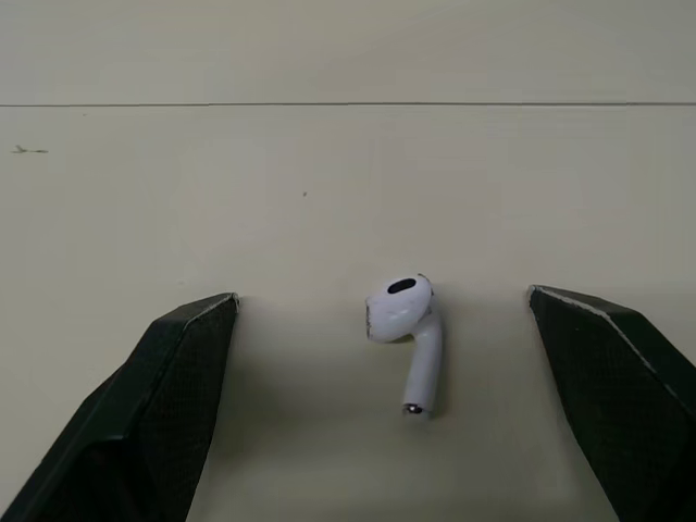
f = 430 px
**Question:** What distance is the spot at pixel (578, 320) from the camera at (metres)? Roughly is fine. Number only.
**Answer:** 0.08

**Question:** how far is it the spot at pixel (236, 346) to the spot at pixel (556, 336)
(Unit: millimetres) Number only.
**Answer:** 69

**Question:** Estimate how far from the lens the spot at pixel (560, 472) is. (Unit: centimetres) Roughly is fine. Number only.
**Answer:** 8

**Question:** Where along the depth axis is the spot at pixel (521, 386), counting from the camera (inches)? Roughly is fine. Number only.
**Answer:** 4

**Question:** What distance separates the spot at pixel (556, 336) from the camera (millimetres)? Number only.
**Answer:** 86

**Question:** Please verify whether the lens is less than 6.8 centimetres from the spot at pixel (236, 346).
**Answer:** no

